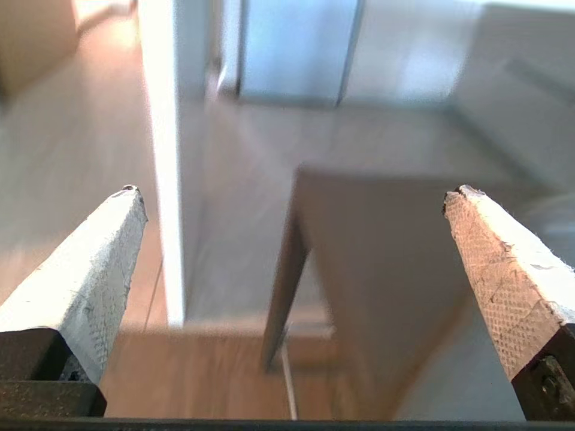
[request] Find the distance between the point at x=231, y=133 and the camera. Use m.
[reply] 1.922 metres
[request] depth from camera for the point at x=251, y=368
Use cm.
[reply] 92.6 centimetres
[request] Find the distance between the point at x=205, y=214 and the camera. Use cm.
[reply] 138.3 centimetres
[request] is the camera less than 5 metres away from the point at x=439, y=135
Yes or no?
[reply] yes
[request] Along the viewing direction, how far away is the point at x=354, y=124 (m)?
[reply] 2.218 metres
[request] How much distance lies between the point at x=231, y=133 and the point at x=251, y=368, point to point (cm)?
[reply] 127.3 centimetres
